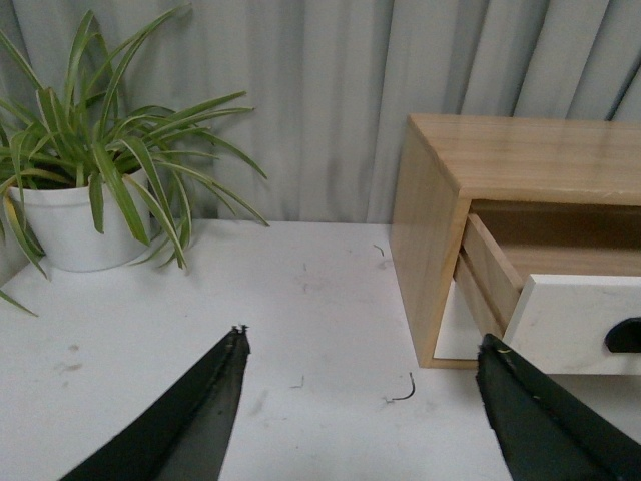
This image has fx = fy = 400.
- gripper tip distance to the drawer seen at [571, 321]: 20.6 centimetres
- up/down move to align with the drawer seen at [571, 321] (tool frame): down by 9.3 centimetres
